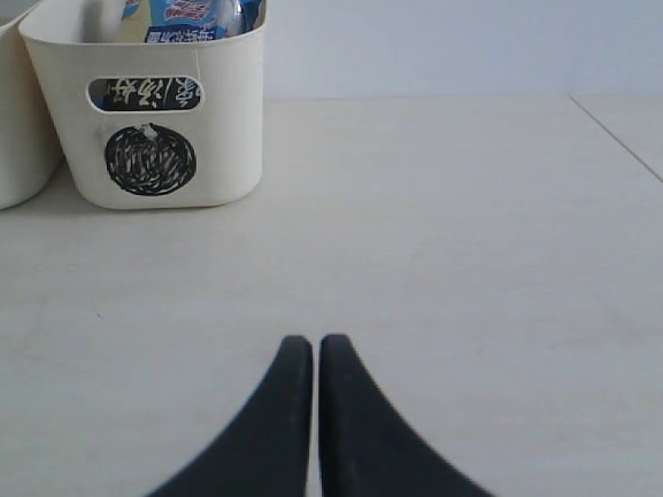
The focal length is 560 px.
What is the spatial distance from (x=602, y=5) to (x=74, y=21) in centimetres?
53.9

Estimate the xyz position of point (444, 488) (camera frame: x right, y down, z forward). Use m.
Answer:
(0.013, 0.028, 0.068)

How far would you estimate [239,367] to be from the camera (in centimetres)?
33.7

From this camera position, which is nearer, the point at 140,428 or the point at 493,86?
the point at 140,428

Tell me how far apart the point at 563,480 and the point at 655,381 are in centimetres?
9.7

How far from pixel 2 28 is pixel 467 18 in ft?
1.470

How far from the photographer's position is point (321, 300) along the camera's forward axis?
1.263ft

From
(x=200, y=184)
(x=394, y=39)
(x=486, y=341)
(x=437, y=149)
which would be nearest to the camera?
(x=486, y=341)

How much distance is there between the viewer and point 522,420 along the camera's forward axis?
1.031 feet

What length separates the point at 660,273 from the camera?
0.416 m

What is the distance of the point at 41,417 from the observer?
30.9 centimetres

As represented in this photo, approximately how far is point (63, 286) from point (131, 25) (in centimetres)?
25.8

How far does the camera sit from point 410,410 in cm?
31.7

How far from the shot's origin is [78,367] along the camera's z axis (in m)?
0.336

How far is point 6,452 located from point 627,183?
1.686ft

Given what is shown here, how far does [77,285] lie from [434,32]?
1.484 ft

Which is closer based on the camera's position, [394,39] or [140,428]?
[140,428]

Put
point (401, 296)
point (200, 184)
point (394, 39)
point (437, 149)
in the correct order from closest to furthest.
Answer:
point (401, 296) → point (200, 184) → point (437, 149) → point (394, 39)

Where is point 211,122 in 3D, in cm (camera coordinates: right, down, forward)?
(-8.9, -9.4, 41.7)

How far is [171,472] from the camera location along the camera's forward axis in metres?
0.286

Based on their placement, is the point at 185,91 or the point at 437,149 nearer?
the point at 185,91

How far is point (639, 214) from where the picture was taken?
1.564 ft

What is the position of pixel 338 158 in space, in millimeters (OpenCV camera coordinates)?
(7, -87, 544)
